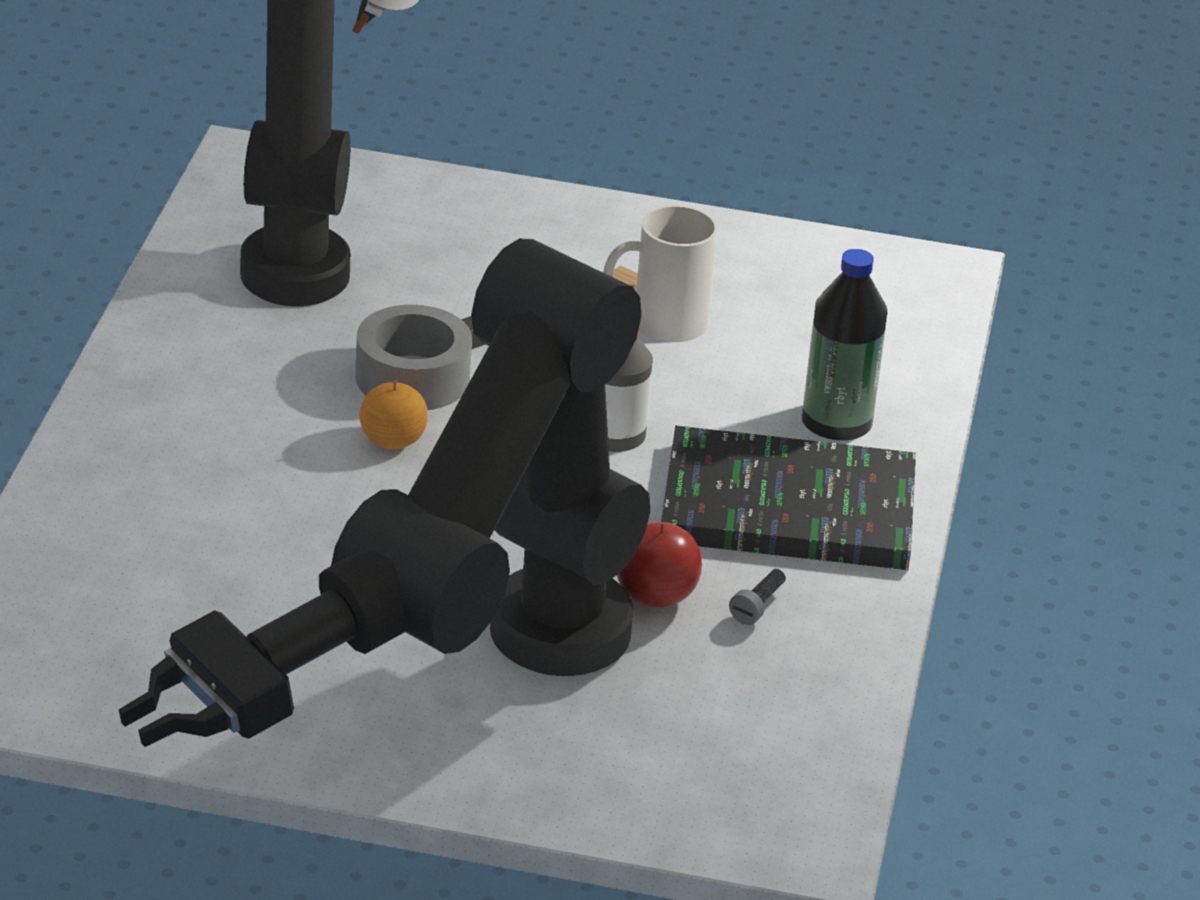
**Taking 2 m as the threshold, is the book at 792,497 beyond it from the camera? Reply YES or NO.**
YES

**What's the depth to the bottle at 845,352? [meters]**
Close to 3.40 m.

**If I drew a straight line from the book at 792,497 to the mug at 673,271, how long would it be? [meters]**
It comes to 0.30 m.

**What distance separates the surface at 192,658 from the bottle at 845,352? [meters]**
roughly 0.89 m

